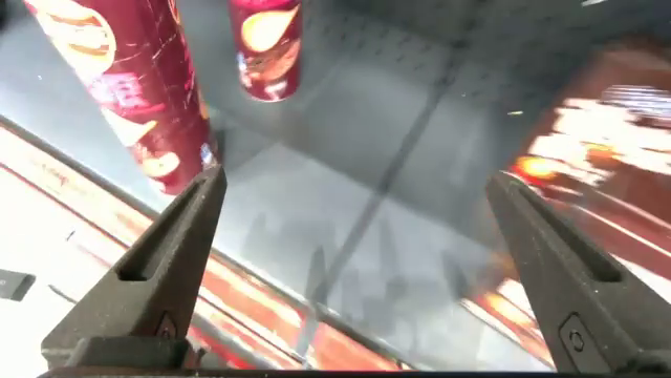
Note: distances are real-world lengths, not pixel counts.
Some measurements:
Q: What distance separates the spot at pixel (x=338, y=137) from the spot at pixel (x=451, y=231)? Tell me briefly.
A: Best guess: 15.7 centimeters.
Q: Say the depth of the spot at pixel (x=583, y=329). Tell me briefly.
A: Approximately 7.5 centimeters.
Q: Is the spot at pixel (x=18, y=86) nearer the camera than the spot at pixel (x=414, y=264), or is it the reverse? Tell me briefly.
A: Going with the spot at pixel (x=414, y=264).
Q: Measure the straight-line distance from the spot at pixel (x=18, y=86) to the spot at pixel (x=414, y=264). Tell me briefly.
A: ~47.0 centimeters
